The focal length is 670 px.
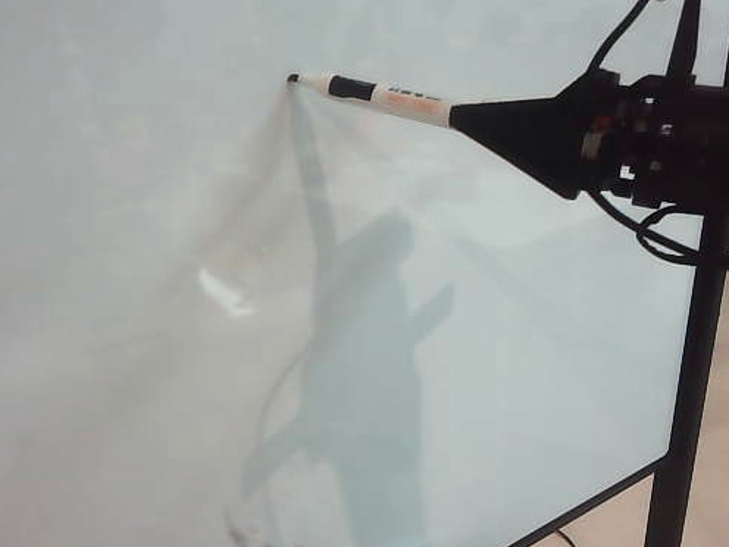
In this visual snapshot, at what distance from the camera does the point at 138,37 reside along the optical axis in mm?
364

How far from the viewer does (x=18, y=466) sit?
14.92 inches

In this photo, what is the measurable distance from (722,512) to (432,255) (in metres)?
1.562

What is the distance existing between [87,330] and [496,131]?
0.837 ft

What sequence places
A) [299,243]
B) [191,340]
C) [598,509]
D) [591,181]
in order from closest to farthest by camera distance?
[591,181], [191,340], [299,243], [598,509]

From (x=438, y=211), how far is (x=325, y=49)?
0.152 meters

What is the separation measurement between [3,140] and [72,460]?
0.625 ft

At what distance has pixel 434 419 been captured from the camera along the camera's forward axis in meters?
0.574

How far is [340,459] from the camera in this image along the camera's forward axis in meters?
0.522

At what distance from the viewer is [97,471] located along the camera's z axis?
40.7 centimetres

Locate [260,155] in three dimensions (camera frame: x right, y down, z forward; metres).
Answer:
(-0.065, -0.074, 0.422)

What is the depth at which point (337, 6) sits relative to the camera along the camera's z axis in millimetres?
428

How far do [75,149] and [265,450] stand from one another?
24.4cm

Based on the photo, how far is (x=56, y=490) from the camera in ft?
1.296

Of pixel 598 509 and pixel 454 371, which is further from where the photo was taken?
pixel 598 509

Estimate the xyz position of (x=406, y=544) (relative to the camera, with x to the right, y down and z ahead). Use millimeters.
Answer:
(38, 245, 593)

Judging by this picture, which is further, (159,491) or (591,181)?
(159,491)

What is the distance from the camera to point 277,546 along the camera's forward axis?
0.506 m

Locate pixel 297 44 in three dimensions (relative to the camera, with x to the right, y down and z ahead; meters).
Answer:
(-0.041, -0.141, 0.419)

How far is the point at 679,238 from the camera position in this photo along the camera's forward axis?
28.46 inches

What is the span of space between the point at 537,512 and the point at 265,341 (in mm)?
406

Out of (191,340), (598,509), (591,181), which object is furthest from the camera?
(598,509)

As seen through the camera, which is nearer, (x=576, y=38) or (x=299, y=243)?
(x=299, y=243)
